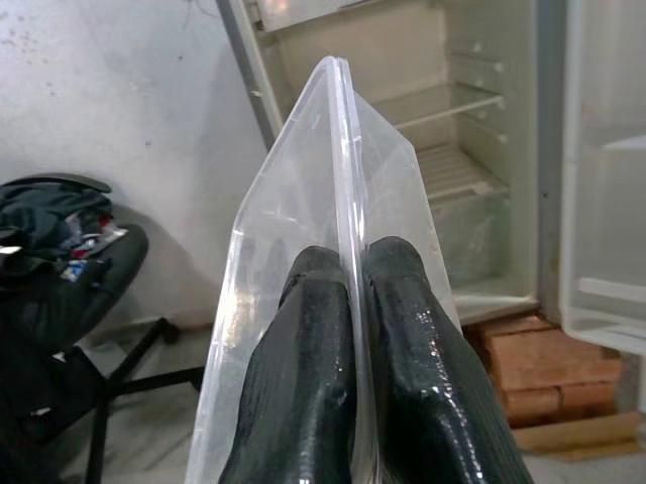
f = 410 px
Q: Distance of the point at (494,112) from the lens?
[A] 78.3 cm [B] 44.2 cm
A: A
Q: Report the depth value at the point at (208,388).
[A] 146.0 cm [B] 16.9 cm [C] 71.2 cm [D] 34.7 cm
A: B
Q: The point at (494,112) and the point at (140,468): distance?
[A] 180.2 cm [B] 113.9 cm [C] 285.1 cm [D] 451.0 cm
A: B
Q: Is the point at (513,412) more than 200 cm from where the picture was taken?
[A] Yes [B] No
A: B
